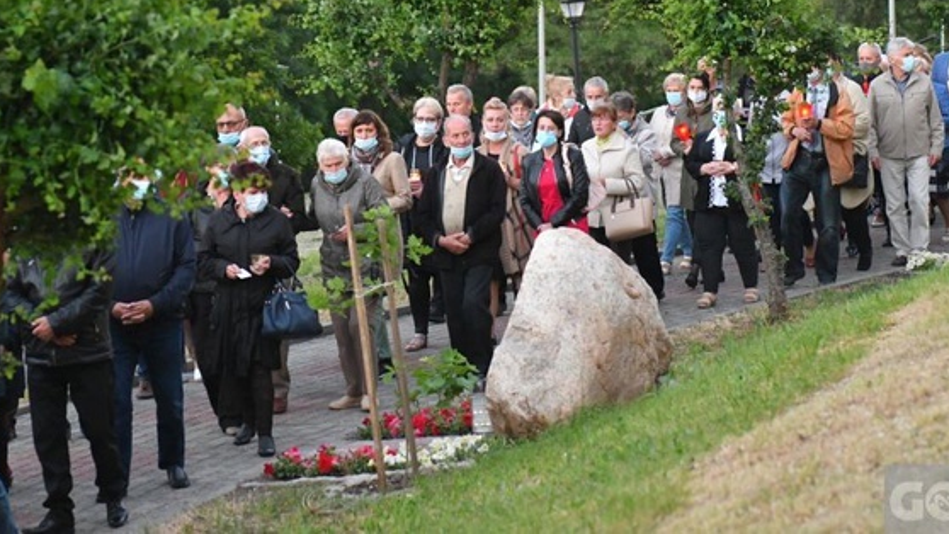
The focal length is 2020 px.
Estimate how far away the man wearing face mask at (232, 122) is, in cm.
1604.7
